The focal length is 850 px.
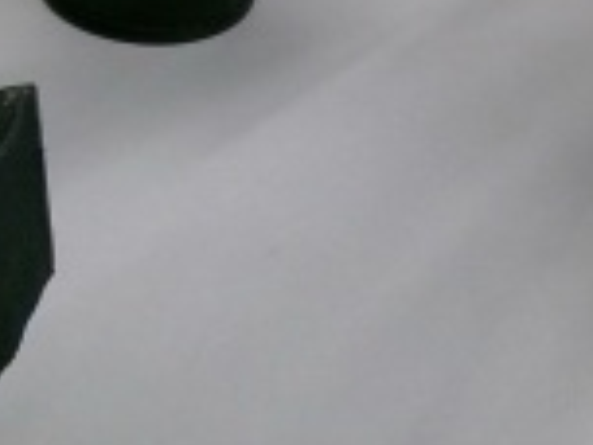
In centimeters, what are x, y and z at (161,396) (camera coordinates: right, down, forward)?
(-3.2, 4.1, 20.8)

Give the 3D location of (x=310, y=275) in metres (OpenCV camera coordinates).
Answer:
(0.004, 0.014, 0.240)

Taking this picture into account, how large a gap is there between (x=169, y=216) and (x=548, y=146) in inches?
5.39

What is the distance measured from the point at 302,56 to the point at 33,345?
0.150 meters

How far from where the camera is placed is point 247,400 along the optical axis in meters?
0.210

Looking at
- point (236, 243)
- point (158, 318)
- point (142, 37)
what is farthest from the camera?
point (142, 37)

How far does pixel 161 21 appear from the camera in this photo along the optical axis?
0.969 feet

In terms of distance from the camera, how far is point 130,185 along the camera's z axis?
25.3 centimetres

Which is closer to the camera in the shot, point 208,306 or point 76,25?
point 208,306

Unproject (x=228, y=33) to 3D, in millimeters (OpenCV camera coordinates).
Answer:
(-26, -71, 313)

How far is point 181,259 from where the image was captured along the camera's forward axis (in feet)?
0.776

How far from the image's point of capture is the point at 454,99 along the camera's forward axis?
307 millimetres

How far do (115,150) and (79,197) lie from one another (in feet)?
0.074

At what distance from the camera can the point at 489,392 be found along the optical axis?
8.74 inches

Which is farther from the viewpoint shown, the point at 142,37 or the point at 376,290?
the point at 142,37

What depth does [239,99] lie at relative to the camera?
0.288m

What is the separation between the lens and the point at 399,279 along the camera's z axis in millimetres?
243

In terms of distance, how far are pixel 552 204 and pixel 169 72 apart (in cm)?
13.7

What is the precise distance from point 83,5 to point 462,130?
0.140 metres

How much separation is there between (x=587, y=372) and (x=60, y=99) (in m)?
0.180

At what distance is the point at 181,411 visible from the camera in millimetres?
205

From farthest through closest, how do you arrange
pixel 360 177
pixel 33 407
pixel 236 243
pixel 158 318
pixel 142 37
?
1. pixel 142 37
2. pixel 360 177
3. pixel 236 243
4. pixel 158 318
5. pixel 33 407
